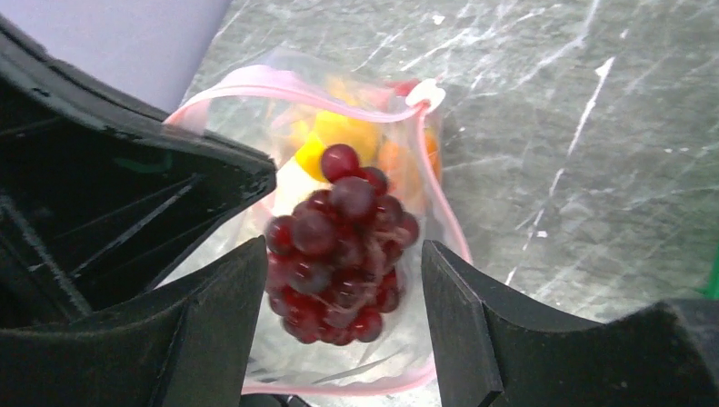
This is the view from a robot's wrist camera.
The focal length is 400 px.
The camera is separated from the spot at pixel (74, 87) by 9.3 cm.
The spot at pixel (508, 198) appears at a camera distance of 36.9 cm.
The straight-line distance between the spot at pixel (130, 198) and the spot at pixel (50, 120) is 3.5 cm.
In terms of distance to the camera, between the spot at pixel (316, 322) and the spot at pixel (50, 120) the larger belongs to the spot at pixel (316, 322).
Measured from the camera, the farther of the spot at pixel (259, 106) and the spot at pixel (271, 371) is the spot at pixel (259, 106).
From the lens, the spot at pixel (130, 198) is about 11.7 cm away.
